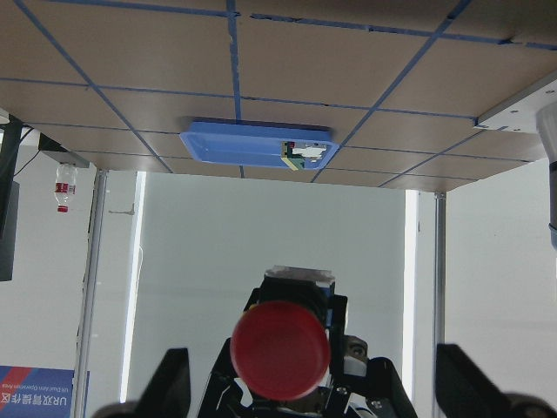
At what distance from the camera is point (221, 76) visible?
24.04 inches

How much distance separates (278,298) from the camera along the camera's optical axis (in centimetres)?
19.0

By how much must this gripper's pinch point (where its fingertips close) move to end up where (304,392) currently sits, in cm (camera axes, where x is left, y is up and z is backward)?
(0.2, -1.4, 0.1)

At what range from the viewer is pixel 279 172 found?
1.272 m

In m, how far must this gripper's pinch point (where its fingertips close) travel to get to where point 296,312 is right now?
0.017

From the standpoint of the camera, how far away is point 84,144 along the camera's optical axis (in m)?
1.049

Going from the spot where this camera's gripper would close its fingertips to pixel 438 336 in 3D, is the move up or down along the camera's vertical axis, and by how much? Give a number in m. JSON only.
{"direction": "down", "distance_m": 0.421}

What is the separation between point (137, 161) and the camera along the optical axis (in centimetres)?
121.6

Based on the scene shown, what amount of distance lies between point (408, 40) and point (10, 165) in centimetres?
105.6

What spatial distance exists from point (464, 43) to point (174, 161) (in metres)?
0.885

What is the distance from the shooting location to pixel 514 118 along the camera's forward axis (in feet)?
2.233

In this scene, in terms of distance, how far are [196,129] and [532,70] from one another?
585 millimetres

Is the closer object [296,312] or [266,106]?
[296,312]

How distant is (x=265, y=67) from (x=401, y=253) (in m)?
2.118

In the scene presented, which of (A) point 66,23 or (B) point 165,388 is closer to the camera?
(B) point 165,388

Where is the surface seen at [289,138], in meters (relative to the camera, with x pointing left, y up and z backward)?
(-0.018, 0.144, -0.821)

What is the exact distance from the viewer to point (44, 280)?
8.009 ft

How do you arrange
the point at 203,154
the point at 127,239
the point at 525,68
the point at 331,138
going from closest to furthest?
the point at 525,68 < the point at 331,138 < the point at 203,154 < the point at 127,239

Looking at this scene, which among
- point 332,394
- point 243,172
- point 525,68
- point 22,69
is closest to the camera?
point 332,394

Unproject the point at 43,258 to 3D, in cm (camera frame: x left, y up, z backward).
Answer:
(143.4, -29.8, -245.1)

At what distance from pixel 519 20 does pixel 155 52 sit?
0.443 meters

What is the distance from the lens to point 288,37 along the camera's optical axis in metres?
0.493

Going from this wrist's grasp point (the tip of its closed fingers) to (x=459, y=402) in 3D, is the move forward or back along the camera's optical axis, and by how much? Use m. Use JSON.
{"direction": "back", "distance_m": 0.035}

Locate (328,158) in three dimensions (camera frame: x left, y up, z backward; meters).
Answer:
(-0.114, 0.120, -0.956)

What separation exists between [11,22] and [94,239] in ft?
3.037

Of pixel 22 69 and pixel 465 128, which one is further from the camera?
pixel 465 128

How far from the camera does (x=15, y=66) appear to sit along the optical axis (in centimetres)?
61.1
